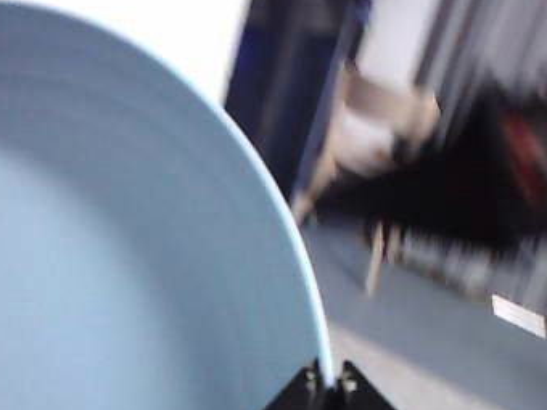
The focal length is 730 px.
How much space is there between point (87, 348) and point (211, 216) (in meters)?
0.046

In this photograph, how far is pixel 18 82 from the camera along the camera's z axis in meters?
0.177

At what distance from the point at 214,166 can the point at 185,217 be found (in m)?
0.017

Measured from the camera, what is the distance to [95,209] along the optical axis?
0.596 ft

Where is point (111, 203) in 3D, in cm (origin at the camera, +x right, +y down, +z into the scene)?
(-3.9, 0.0, 18.0)

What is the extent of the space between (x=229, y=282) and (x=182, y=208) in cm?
2.0

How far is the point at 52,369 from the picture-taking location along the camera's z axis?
7.04 inches

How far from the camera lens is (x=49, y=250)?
0.599ft

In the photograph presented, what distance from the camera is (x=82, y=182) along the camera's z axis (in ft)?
0.595

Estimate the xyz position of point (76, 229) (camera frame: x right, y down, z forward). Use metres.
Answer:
(-0.048, 0.006, 0.183)

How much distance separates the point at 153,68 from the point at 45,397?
0.083 m

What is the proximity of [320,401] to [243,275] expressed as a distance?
55 millimetres

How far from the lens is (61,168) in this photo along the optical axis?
18.2cm

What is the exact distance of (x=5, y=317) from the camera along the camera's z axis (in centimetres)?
18.1

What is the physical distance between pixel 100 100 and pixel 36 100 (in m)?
0.017

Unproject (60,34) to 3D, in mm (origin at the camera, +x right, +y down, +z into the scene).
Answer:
(-47, -37, 168)

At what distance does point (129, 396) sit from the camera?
17.6cm

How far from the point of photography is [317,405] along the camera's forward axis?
0.110 meters
